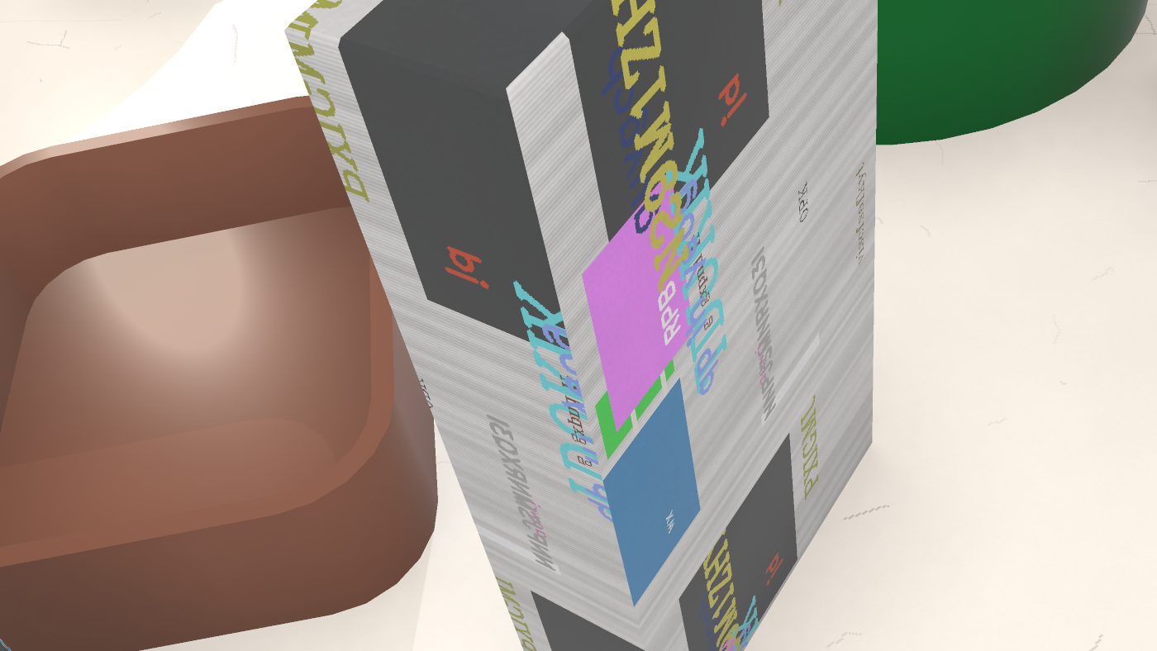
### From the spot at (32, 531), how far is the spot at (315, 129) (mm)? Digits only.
129

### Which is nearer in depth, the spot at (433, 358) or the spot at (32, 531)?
spot at (433, 358)

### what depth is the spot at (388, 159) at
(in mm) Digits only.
162

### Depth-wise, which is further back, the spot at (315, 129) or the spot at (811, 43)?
spot at (315, 129)

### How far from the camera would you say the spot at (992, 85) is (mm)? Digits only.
362

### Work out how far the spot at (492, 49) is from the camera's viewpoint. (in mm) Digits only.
145

